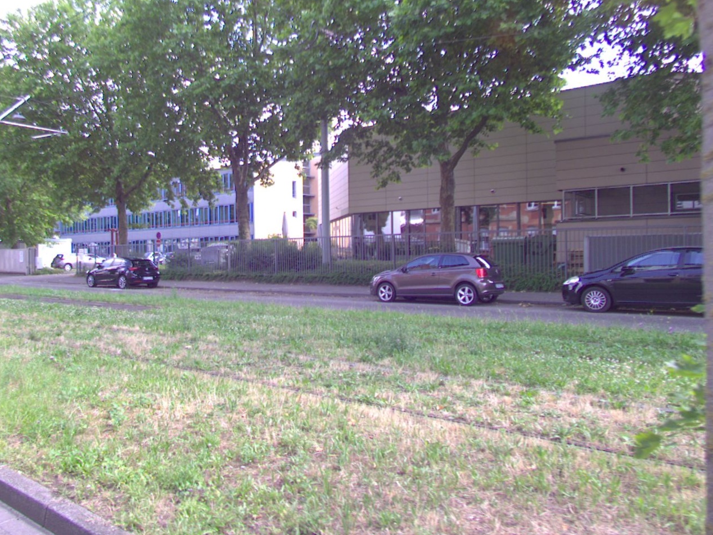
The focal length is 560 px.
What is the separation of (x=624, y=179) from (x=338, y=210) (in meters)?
18.1

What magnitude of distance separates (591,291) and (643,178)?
27.4 ft

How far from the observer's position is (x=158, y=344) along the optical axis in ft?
27.6

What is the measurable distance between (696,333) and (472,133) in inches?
580

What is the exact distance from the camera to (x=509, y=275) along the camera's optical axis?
19.5 m

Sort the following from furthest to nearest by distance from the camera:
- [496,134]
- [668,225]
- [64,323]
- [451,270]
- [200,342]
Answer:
[496,134]
[668,225]
[451,270]
[64,323]
[200,342]

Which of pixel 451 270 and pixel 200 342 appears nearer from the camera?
pixel 200 342

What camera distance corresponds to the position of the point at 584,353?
7.80 metres

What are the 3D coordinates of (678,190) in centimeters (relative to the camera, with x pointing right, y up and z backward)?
(1239, 295, -2362)

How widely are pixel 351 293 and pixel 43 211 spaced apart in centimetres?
3459

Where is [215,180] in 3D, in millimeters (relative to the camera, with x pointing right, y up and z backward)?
(-9157, 5441, -35339)

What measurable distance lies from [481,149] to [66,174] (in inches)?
930

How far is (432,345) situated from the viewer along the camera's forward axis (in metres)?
7.93

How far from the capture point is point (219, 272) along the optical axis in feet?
92.7

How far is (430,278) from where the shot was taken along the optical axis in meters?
16.1

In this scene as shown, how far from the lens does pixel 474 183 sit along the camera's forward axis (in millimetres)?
27964

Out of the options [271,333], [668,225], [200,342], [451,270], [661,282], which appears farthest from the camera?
[668,225]

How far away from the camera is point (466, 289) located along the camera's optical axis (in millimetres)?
15495

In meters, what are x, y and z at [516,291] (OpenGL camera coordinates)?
(5.14, -0.73, -19.14)

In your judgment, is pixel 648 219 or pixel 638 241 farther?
pixel 648 219

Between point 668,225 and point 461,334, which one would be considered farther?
point 668,225

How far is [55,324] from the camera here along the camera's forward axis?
10.4 metres

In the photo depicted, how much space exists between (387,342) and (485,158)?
69.6 feet
